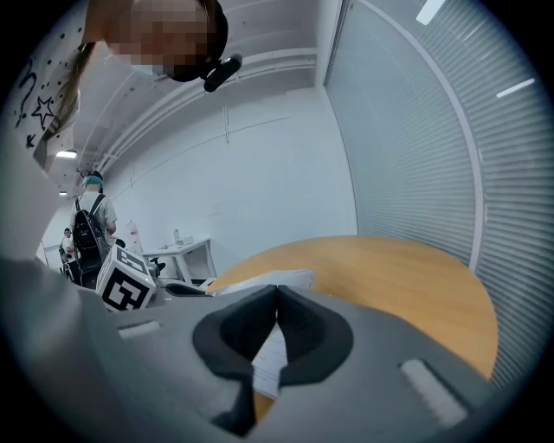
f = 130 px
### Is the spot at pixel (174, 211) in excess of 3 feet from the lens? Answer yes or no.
Yes

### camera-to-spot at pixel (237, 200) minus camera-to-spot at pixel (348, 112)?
2.6 feet

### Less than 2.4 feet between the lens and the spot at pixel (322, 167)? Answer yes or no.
No

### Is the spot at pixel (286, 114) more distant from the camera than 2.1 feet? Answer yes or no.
Yes

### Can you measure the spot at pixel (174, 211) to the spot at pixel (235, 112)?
6.0 feet

